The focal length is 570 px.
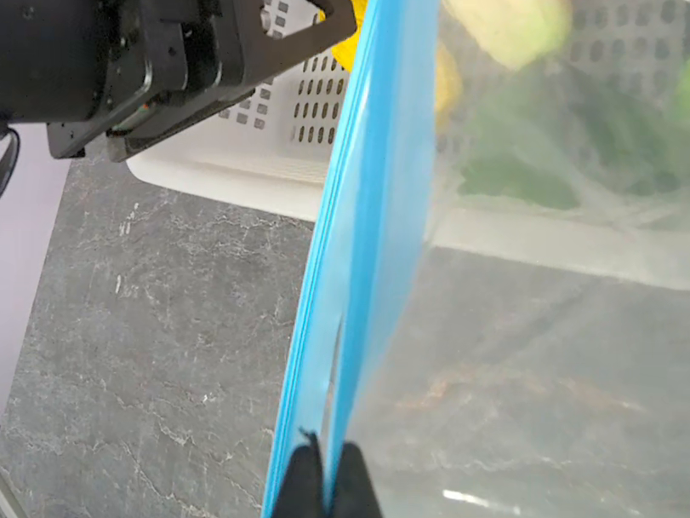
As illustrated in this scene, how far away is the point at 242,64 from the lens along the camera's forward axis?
16.4cm

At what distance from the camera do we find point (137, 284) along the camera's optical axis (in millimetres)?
512

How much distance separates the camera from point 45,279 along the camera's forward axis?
0.627 meters

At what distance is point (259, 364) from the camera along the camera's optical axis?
15.98 inches

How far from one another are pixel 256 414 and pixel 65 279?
0.315 meters

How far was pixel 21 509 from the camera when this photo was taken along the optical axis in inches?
23.42

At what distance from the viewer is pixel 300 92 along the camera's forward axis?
0.403 m

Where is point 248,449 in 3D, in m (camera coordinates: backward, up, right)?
(-0.403, -0.113, -0.064)

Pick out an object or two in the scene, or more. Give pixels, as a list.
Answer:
- light-blue zipper [371, 153]

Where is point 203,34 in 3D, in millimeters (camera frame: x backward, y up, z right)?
(-165, 65, -43)

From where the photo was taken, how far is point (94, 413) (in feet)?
1.744

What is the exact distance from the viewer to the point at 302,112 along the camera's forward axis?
0.397 meters

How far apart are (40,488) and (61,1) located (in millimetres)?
536
